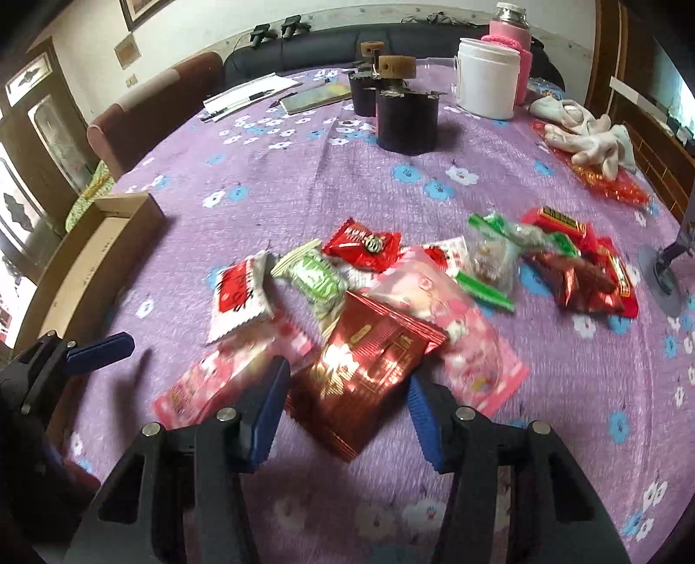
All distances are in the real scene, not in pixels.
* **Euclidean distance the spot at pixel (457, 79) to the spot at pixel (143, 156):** 1411 mm
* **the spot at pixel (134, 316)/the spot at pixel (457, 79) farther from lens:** the spot at pixel (457, 79)
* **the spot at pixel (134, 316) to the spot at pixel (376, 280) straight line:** 190 mm
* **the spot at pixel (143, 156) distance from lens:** 930 mm
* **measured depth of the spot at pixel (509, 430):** 66 mm
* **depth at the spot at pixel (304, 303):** 152 mm
